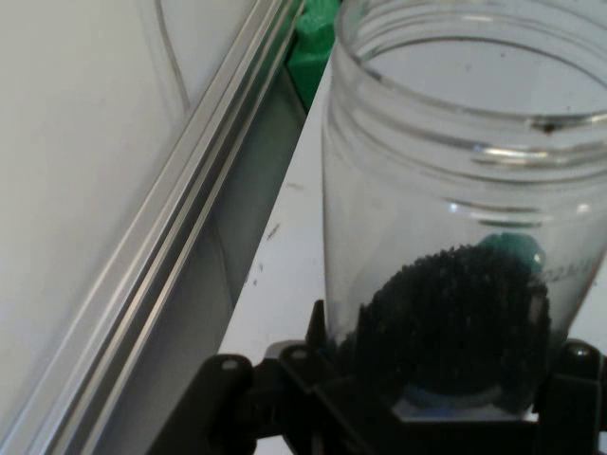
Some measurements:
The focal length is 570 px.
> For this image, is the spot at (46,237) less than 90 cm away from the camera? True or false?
True.
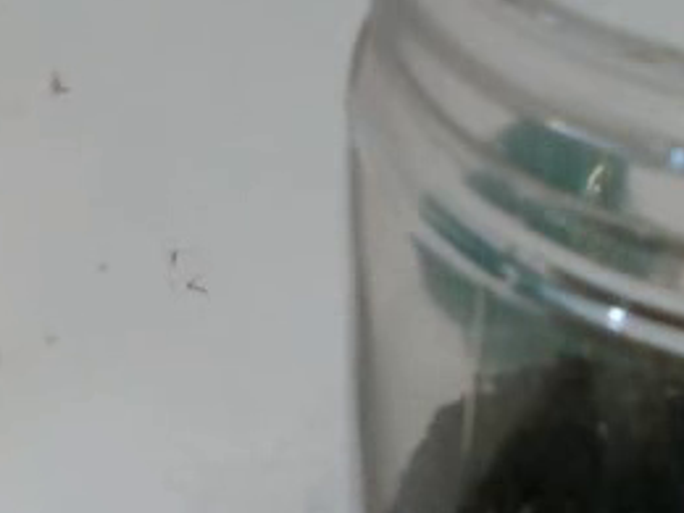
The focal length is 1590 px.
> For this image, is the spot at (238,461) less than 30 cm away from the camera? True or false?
False.
